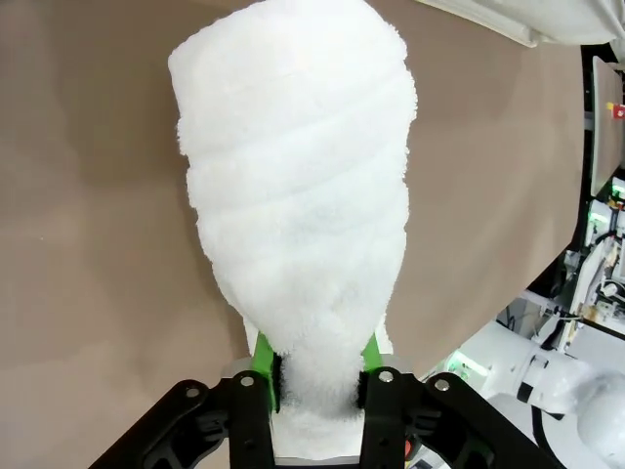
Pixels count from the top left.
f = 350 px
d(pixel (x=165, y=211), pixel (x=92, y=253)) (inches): 1.5
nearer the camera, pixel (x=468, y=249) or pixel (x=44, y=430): pixel (x=44, y=430)
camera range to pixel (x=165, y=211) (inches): 5.7
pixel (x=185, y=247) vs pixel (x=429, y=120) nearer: pixel (x=185, y=247)
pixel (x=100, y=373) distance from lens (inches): 5.5
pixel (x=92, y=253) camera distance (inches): 5.1
